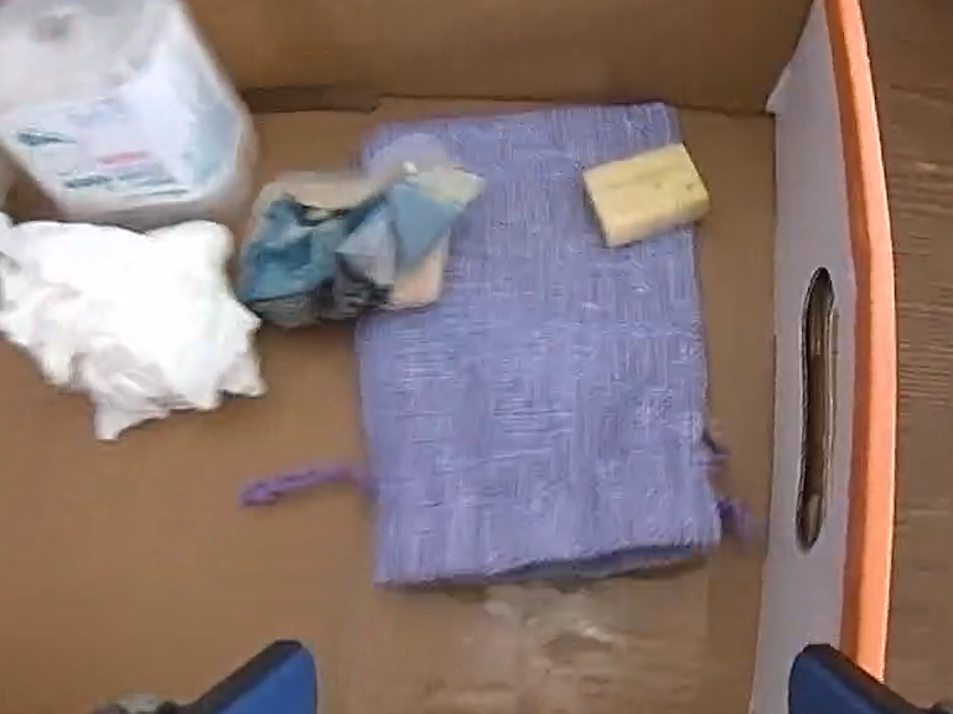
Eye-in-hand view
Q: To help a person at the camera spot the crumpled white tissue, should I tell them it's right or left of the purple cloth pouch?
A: left
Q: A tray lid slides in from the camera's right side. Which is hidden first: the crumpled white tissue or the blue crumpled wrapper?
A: the blue crumpled wrapper
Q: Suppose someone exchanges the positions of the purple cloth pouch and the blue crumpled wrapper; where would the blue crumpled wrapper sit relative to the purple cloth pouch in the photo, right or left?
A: right
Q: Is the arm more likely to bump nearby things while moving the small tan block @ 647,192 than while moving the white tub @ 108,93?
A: no
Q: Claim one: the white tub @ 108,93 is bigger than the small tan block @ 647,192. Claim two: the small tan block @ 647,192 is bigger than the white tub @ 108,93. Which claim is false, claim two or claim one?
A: claim two
